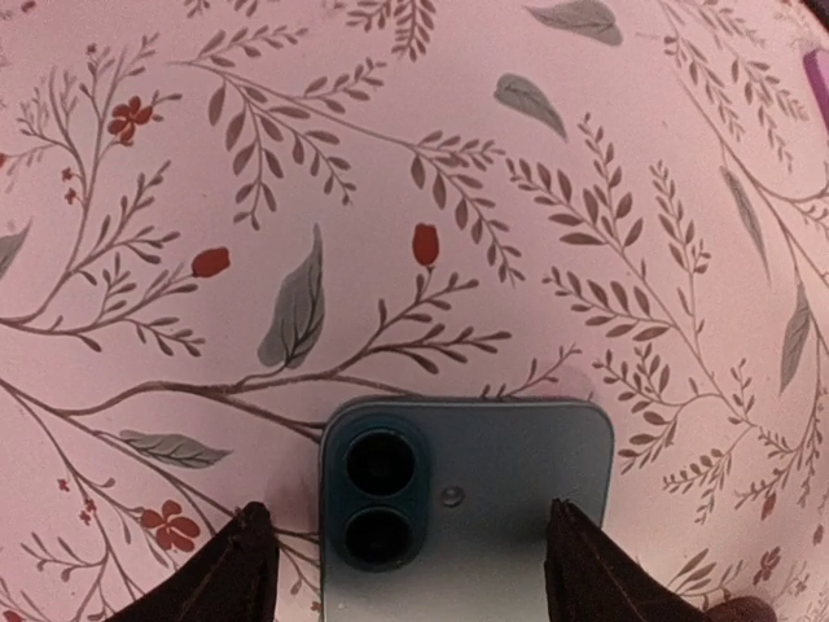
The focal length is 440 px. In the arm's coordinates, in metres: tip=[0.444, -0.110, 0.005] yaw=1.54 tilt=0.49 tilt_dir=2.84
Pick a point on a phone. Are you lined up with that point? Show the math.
Phone: pixel (438, 489)
Spot straight below the gripper: (409, 519)
Error right in the picture ≈ 0.007 m
Error up in the picture ≈ 0.007 m
Picture right, in the arm's axes = (cos(yaw), sin(yaw)) = (cos(1.54), sin(1.54)) = (0.031, 1.000)
Picture up, in the arm's axes = (-sin(yaw), cos(yaw)) = (-1.000, 0.031)
Move = error right * picture right + error up * picture up = 0.007 * (0.031, 1.000) + 0.007 * (-1.000, 0.031) = (-0.007, 0.007) m
Goal = tip + move = (0.444, -0.110) + (-0.007, 0.007) = (0.437, -0.103) m
Distance to move = sqrt((-0.007)^2 + 0.007^2) = 0.010 m
Lined up (within 0.02 m)? 0.010 < 0.02, so yes
